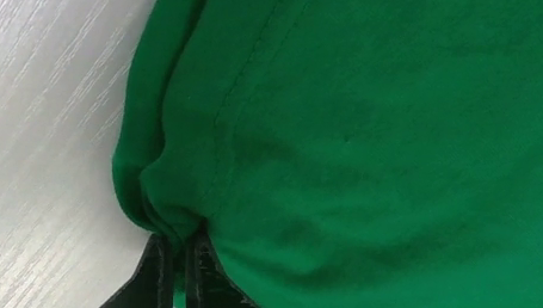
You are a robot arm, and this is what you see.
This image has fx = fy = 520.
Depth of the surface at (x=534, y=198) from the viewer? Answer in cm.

about 16.4 centimetres

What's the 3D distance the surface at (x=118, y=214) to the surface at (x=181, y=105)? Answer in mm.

about 37 millimetres

